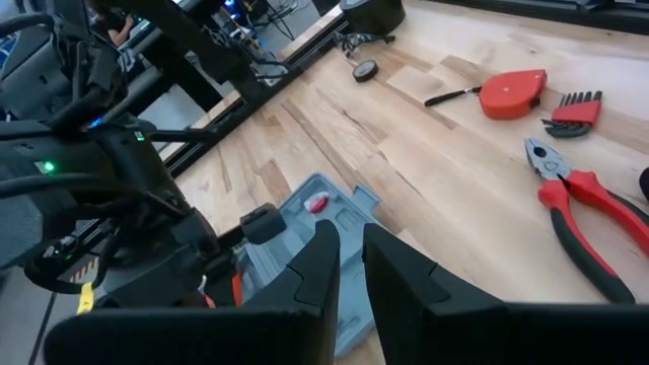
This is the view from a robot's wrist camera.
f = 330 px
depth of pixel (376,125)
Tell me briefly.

From where the picture was taken, pixel (376,125) is about 47.6 cm away.

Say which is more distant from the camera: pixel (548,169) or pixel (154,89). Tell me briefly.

Of pixel (548,169) and pixel (154,89), the more distant from the viewpoint is pixel (154,89).

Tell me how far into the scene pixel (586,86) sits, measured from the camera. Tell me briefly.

Pixel (586,86) has a depth from the camera of 33.7 cm.

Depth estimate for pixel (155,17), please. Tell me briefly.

Pixel (155,17) lies at roughly 47.6 cm from the camera.

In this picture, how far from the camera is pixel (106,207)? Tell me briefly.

Pixel (106,207) sits 22.0 cm from the camera.

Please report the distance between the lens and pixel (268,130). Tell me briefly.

Seen from the camera, pixel (268,130) lies at a depth of 63.6 cm.

